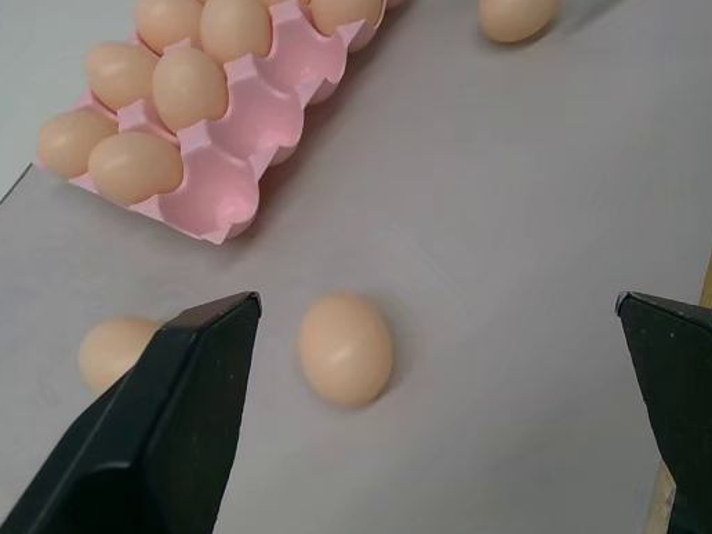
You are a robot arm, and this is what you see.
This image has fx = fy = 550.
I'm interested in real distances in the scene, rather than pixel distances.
Now find how far the spot at x=153, y=239 is from the spot at x=338, y=221. Round it. Tell me briefly.
I get 10 cm.

Depth reading at the spot at x=454, y=18? Round it. Tell me briefly.
Roughly 32 cm from the viewpoint.

Please tell me the depth of the spot at x=153, y=239 as seen from the camera. Round it. Tell me briefly.
Around 29 cm.

Estimate how far from the lens the spot at x=82, y=193 is. Round it. Tell me briefly.
32 cm or so.

Are the camera and the spot at x=159, y=276 more than 10 cm apart?
Yep.

